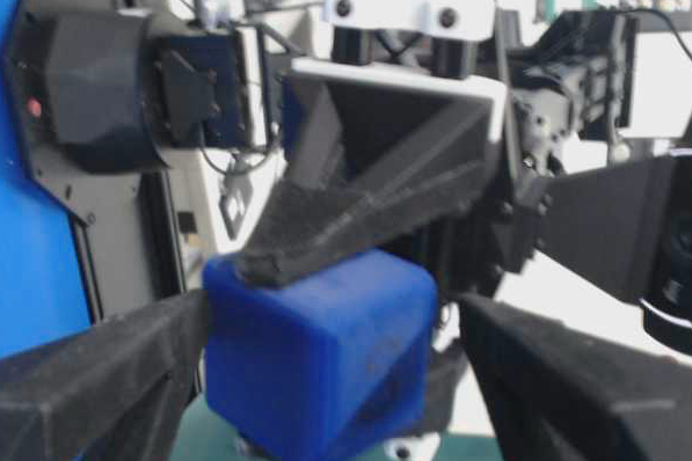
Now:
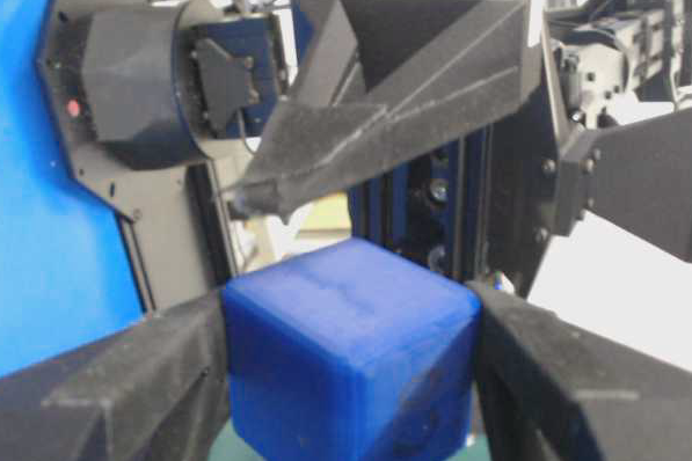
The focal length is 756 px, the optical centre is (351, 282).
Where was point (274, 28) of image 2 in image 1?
[238, 46]
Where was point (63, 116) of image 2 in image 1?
[25, 115]
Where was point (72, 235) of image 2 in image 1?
[24, 235]
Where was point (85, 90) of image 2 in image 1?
[47, 92]
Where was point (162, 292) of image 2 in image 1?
[109, 298]
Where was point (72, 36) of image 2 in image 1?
[37, 37]
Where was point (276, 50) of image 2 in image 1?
[239, 67]
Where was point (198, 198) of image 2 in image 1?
[151, 207]
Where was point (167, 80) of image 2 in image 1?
[131, 88]
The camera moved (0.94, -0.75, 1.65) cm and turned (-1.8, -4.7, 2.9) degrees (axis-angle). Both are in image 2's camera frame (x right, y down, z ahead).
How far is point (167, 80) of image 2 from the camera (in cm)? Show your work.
In image 1: (131, 88)
Lens distortion: small
Corrected for the turn = (131, 88) rotated by (1.8, 4.7, -2.9) degrees = (185, 77)
Parallax in x = 185 − 167 = 18 px
Pixels from centre = 185 − 351 = -166 px
Depth = (focal length × move right − pixels from centre × move ahead) ÷ parallax = (756 × 0.94 − (-166) × 1.65) ÷ 18 = (710.64 − (-273.9)) ÷ 18 = 984.54 ÷ 18 = 54.7 cm
